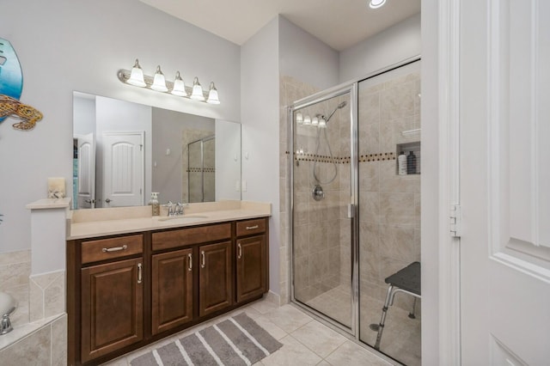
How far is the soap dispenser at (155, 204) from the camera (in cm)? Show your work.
Endpoints: (153, 192), (155, 216)
Physical span ≈ 22.6 cm
Apparent span = √((155 − 153)² + (216 − 192)²) = 24 px
Focal length ≈ 230 px
Distance = focal length × physical span / apparent span = 230 × 22.6 / 24 = 216.6 cm
